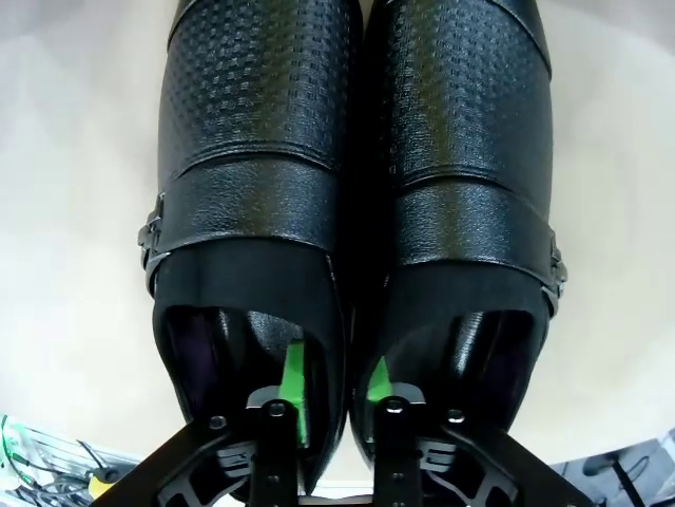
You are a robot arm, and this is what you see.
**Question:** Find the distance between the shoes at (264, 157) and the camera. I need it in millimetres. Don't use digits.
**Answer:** One hundred three millimetres.

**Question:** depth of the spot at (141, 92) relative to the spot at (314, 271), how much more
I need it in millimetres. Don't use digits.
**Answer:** Fifty-nine millimetres.

